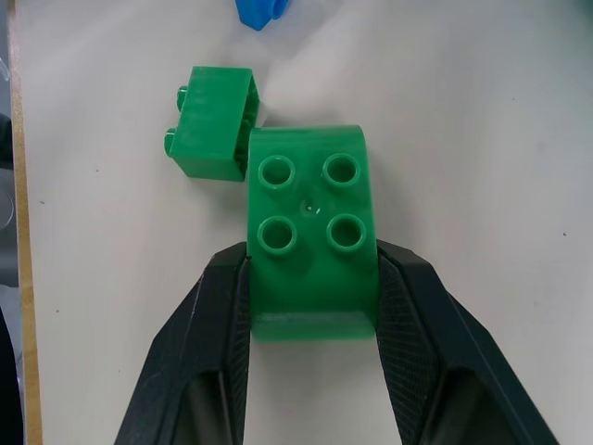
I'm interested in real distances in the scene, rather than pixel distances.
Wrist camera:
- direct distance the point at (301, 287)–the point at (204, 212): 4.7 centimetres
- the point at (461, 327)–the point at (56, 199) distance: 12.5 centimetres
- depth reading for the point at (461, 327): 6.2 centimetres
